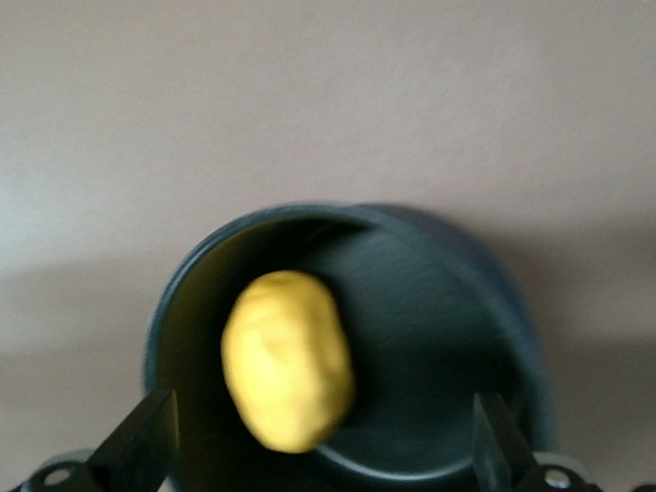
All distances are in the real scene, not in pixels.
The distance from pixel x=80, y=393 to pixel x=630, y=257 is 37cm.
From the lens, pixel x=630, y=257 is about 22cm away.
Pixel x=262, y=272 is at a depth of 28cm.
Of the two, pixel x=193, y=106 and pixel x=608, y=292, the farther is pixel x=193, y=106.
